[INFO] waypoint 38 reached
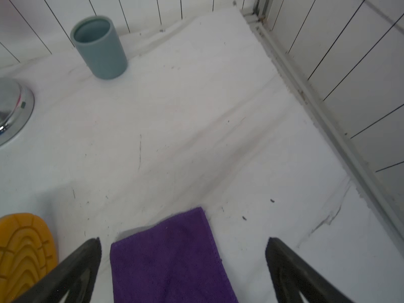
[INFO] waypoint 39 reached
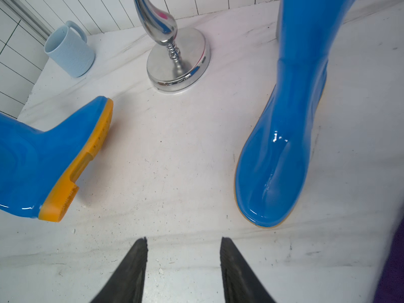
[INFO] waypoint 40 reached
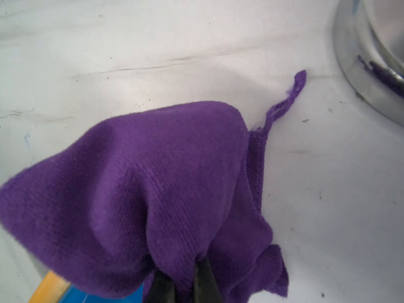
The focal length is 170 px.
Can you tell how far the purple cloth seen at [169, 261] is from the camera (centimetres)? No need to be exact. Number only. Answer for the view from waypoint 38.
19
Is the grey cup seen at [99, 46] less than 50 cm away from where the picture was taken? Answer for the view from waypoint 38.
yes
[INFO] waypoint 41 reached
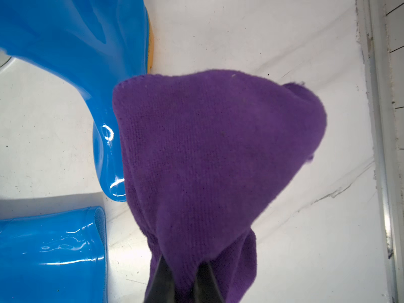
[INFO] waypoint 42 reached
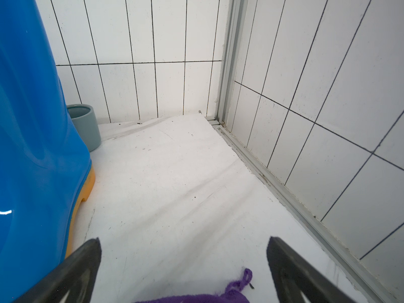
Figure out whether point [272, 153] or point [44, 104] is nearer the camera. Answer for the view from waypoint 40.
point [272, 153]
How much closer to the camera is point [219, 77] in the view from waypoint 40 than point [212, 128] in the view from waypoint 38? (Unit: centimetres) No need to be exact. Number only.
13
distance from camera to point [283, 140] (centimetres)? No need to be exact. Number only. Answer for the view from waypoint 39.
21
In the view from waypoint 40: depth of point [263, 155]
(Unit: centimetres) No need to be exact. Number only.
13
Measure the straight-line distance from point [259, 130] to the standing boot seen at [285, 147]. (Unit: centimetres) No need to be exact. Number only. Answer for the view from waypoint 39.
5
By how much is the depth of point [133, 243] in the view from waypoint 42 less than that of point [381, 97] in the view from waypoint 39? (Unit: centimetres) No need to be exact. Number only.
7
